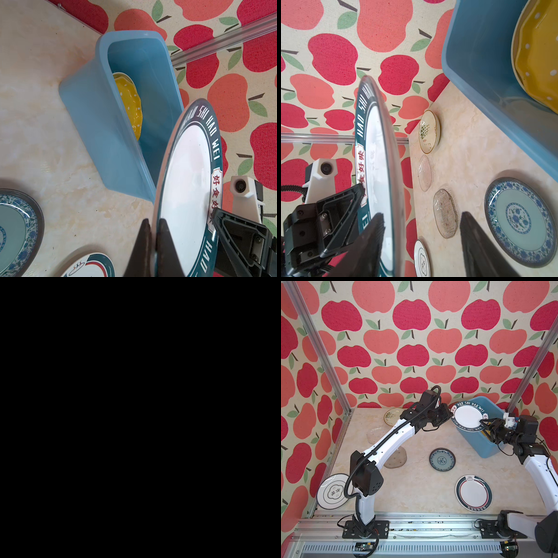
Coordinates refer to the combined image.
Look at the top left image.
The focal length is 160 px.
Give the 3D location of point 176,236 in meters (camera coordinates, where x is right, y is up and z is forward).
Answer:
(0.035, -0.081, 0.144)

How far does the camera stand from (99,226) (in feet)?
1.410

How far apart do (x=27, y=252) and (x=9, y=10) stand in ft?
1.334

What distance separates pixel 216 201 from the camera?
20.5 cm

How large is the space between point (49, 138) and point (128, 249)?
37.5 centimetres

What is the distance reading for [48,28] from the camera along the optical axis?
0.366m

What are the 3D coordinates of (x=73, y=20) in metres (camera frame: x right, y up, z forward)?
(-0.158, 0.275, 0.412)

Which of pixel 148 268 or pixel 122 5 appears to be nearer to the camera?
pixel 148 268

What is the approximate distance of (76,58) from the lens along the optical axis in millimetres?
411

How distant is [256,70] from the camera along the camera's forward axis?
479 millimetres

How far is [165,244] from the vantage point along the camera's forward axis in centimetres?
7.2

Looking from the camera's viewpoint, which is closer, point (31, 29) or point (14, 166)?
point (14, 166)

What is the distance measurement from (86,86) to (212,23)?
445 millimetres

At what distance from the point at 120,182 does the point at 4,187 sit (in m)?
0.202

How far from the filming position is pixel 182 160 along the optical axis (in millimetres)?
145

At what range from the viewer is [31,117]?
0.332 m
